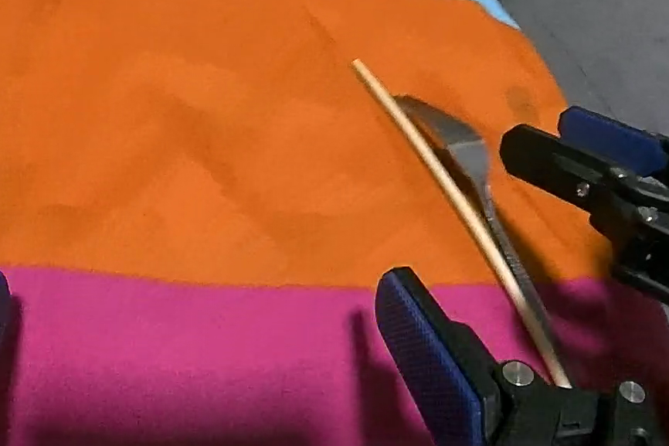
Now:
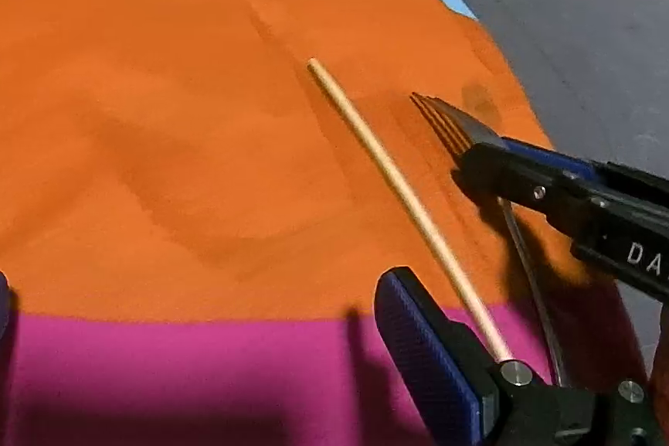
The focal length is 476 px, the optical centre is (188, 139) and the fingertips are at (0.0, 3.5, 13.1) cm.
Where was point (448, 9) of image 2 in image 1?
[491, 17]
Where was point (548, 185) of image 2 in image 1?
[593, 182]
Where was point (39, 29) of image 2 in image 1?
[114, 22]
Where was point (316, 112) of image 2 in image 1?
[370, 107]
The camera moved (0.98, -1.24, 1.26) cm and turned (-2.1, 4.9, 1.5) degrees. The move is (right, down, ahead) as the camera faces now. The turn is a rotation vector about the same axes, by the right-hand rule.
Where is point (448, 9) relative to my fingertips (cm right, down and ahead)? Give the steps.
Match in image 1: (491, 17)
Lens distortion: too large to triangulate
Depth ~ 25.9 cm
Right of the camera ~ 16.4 cm
Down from the camera ~ -8.2 cm
From the fingertips = (right, down, depth) - fingertips = (16.4, -8.2, 25.9) - (0.0, 3.5, 13.1) = (16.4, -11.7, 12.8) cm
Would the fingertips close on that exact spot? no
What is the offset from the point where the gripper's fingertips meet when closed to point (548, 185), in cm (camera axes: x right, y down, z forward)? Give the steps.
Match in image 1: (593, 182)
Lens distortion: too large to triangulate
Depth ~ 13.6 cm
Right of the camera ~ 13.1 cm
Down from the camera ~ 1.7 cm
From the fingertips = (right, down, depth) - fingertips = (13.1, 1.7, 13.6) - (0.0, 3.5, 13.1) = (13.1, -1.8, 0.5) cm
Would the fingertips close on that exact spot? no
